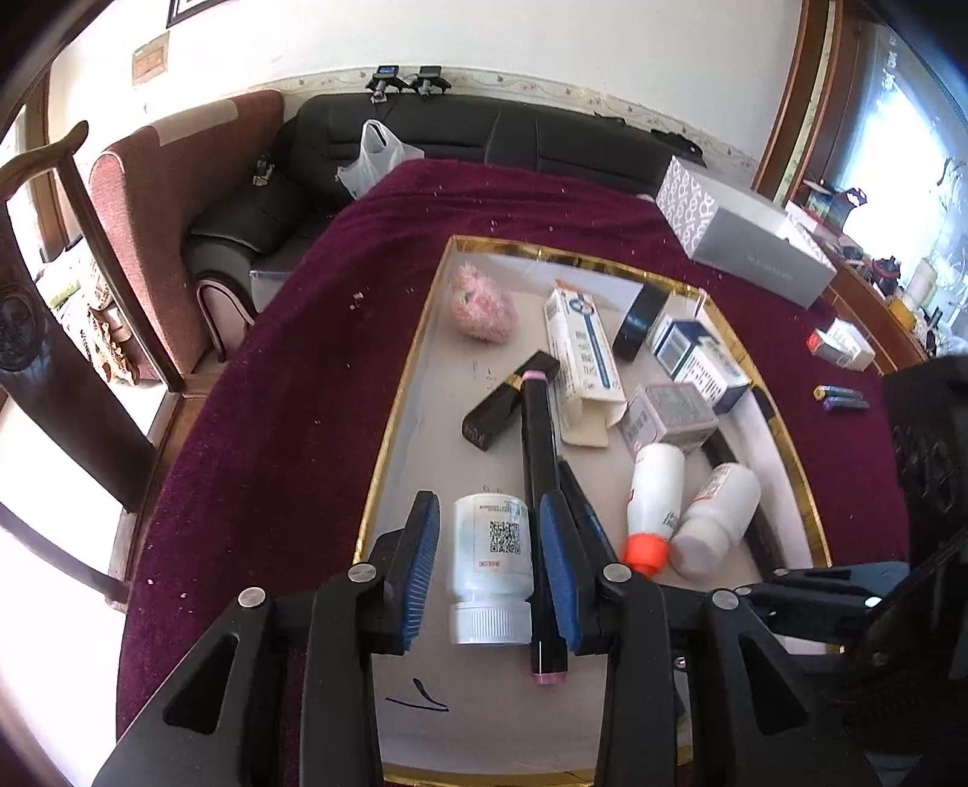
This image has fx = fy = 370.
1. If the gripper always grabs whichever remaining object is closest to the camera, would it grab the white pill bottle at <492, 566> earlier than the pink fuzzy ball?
yes
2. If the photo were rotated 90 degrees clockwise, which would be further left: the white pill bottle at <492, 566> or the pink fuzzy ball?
the white pill bottle
